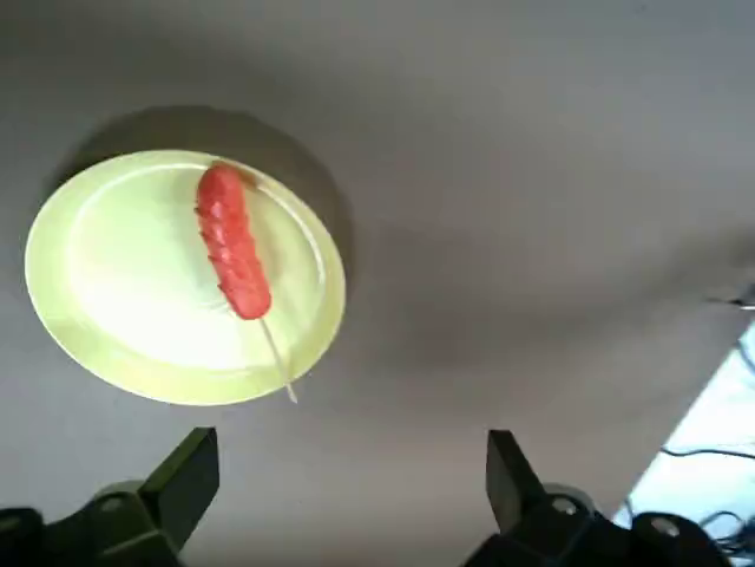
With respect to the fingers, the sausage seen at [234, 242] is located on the left.
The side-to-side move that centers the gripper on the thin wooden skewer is 6.8cm to the left.
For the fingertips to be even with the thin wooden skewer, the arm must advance 17.4cm.
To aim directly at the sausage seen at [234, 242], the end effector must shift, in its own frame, up.
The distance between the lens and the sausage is 25.4cm.
